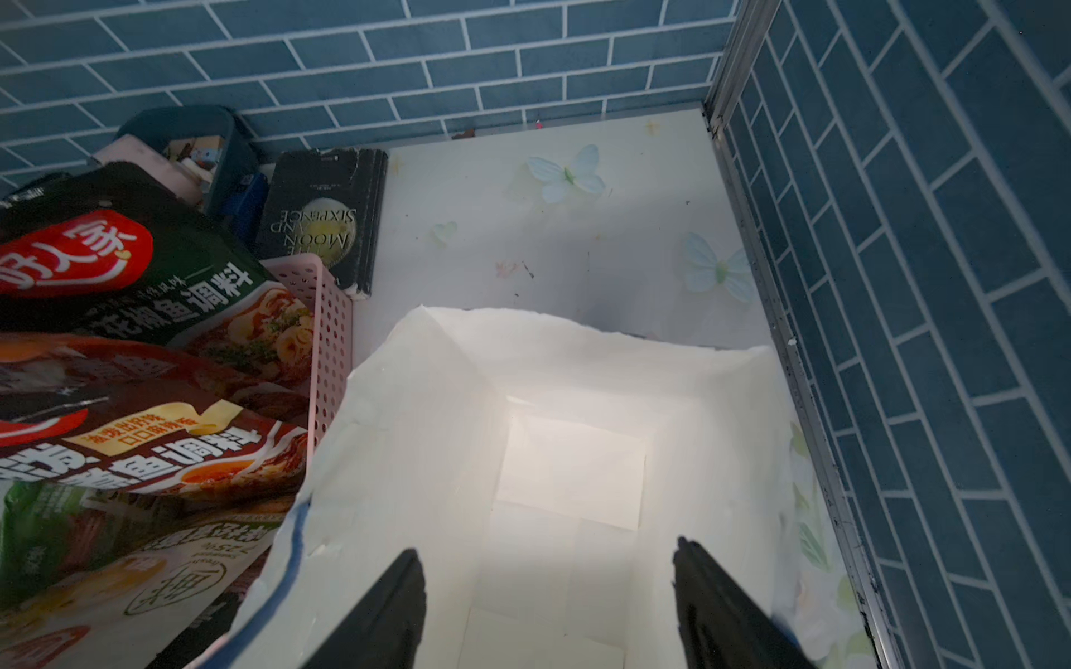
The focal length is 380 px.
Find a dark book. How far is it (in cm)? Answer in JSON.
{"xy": [325, 196], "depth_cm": 52.0}
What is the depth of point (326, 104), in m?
0.554
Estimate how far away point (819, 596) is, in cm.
36.5
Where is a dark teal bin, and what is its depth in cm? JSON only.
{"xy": [165, 124], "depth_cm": 53.4}
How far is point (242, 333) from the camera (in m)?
0.369
